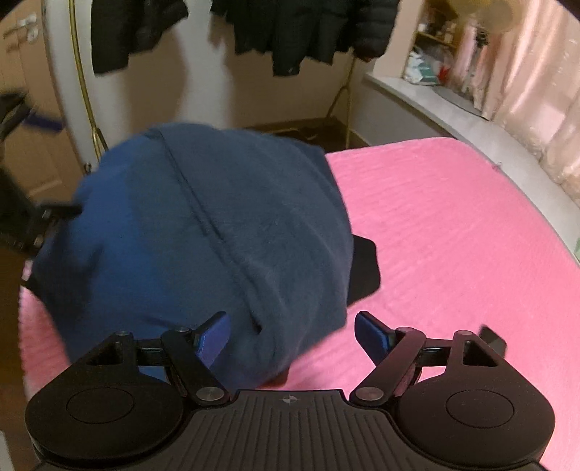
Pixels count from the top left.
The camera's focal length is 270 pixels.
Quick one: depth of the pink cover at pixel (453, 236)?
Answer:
About 43.7cm.
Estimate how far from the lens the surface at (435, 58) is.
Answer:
It's 103.1cm away.
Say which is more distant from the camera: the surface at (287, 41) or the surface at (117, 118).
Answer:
Probably the surface at (117, 118).
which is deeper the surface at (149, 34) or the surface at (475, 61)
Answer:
My answer is the surface at (475, 61).
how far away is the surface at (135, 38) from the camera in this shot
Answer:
Its depth is about 49.2cm.
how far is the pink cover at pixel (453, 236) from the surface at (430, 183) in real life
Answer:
Straight line: 14.6cm.
